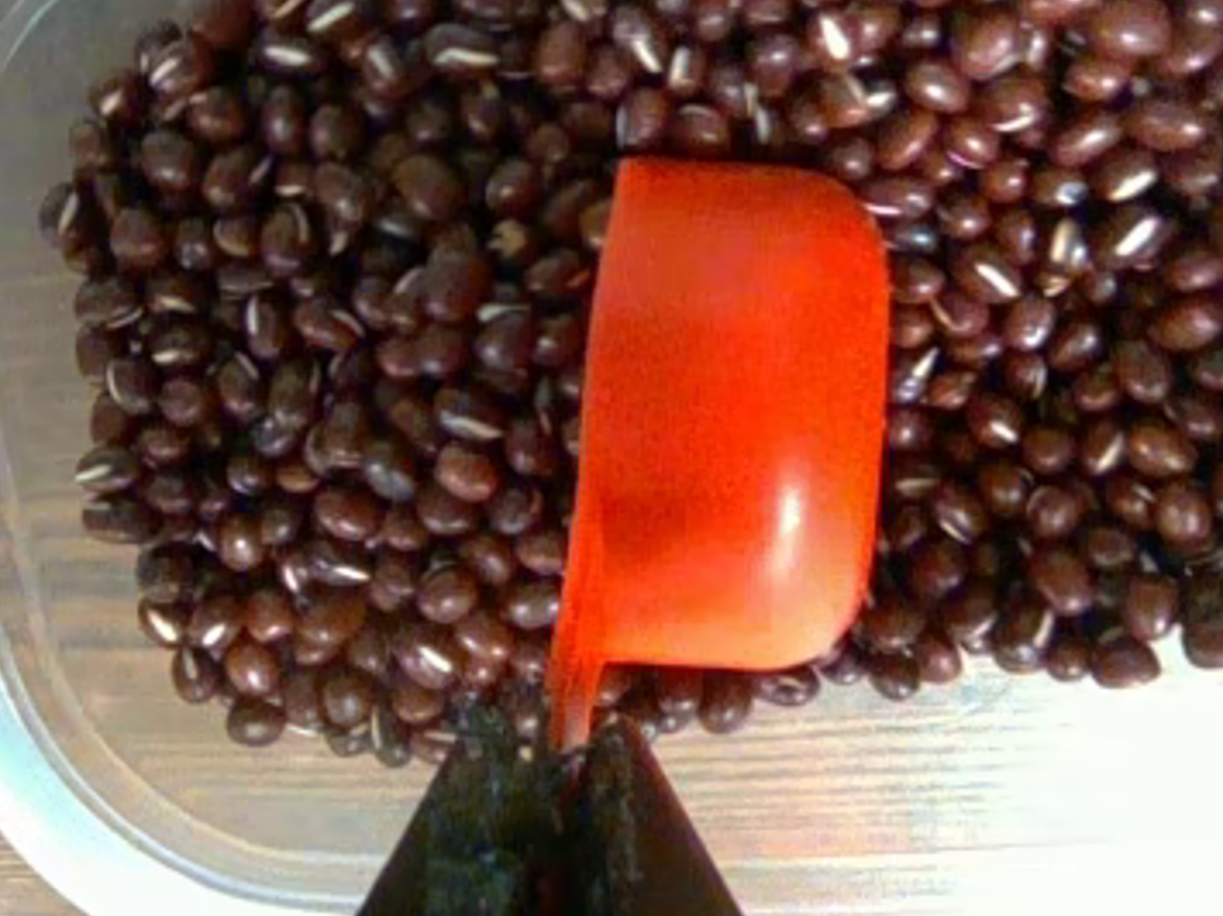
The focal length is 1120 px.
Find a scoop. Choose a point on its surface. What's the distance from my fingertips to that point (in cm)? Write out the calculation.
Where the fingertips would meet: pixel (567, 770), depth ≈ 9.5 cm
Scoop: pixel (735, 328), depth ≈ 10.6 cm
Forward = object depth - fingertip depth = 10.6 - 9.5 = 1.1 cm
Right of the fingertips ≈ 1.6 cm
Down from the fingertips ≈ -3.8 cm
Straight-line distance = √(forward² + right² + down²) = √(1.1² + 1.6² + (-3.8)²) = 4.3 cm
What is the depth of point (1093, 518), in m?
0.124
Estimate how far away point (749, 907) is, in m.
0.181
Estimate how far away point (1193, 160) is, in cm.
11.3
